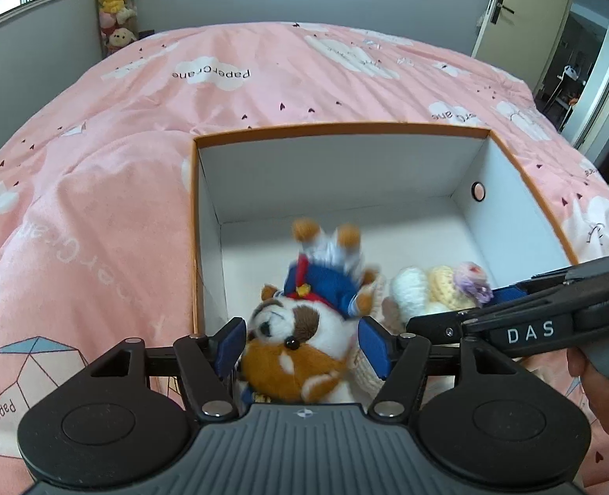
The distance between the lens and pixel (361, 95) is 48.0 cm.
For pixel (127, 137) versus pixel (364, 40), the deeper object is pixel (364, 40).
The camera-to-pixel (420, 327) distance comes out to 16.2 cm.
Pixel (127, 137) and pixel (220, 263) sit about 19.4 cm from each other.
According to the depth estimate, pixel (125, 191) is 22.7 cm from the camera.
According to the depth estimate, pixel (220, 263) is 26.3 cm from the camera.
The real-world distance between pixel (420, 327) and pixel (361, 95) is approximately 45.9 cm.
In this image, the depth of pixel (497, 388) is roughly 5.7 cm.
